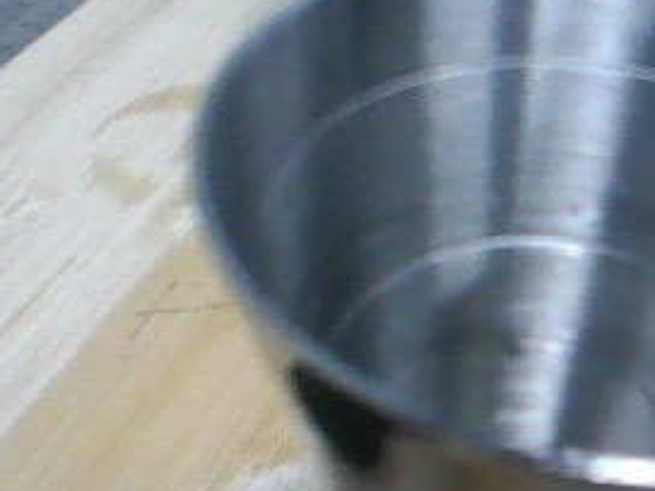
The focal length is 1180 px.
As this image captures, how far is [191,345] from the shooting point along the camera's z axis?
8.45 inches

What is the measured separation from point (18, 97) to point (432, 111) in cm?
19.4

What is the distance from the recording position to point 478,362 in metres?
0.101

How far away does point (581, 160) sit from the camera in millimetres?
94

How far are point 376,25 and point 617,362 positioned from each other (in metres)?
0.037

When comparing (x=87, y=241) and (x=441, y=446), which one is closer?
(x=441, y=446)

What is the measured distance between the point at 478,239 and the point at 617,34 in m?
0.020

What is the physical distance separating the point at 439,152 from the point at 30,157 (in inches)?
6.93

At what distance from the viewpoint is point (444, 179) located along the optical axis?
3.65 inches

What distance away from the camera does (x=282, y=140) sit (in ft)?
0.261

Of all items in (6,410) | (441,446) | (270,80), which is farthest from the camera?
(6,410)

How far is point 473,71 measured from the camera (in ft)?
0.294

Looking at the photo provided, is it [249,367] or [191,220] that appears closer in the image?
[249,367]

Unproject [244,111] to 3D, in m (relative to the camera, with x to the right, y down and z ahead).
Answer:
(-0.005, -0.008, 0.075)

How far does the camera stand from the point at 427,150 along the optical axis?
91 millimetres

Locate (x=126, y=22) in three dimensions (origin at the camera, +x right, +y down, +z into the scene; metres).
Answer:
(-0.047, -0.052, 0.293)

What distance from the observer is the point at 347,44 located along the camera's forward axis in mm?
83

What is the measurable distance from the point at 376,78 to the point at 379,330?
2.0 cm

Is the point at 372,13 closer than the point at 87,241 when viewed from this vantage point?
Yes

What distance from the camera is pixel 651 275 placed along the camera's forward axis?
0.096 meters

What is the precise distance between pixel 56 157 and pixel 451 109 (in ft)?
0.576

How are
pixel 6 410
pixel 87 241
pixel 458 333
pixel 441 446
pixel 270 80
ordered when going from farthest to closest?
pixel 87 241 > pixel 6 410 > pixel 458 333 > pixel 270 80 > pixel 441 446

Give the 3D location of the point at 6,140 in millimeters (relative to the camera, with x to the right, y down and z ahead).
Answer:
(-65, -21, 257)
